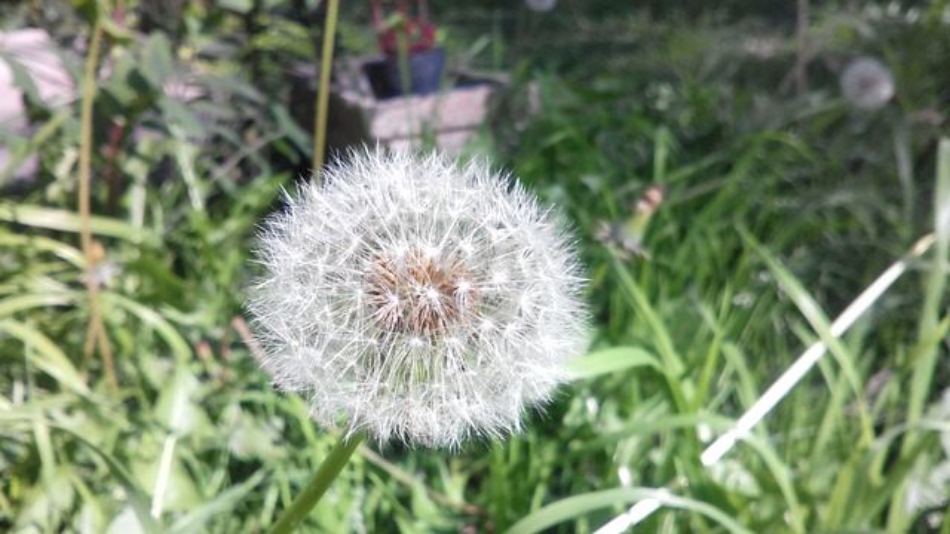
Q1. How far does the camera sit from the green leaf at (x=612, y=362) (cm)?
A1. 34.4 cm

